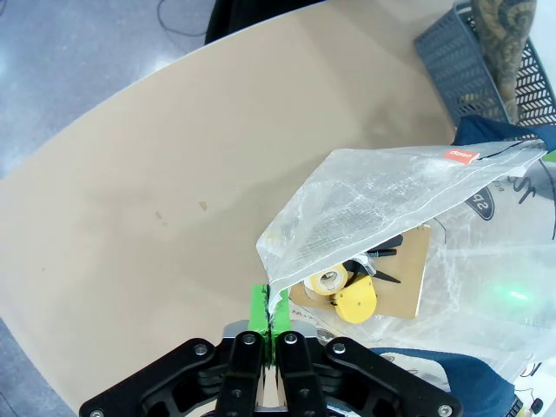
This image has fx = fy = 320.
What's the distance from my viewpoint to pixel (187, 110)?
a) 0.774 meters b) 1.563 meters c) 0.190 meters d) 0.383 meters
d
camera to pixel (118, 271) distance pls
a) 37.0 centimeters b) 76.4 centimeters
a
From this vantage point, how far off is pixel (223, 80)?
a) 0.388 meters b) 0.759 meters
a
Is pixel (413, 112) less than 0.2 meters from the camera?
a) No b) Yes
a
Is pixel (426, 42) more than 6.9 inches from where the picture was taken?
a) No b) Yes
b
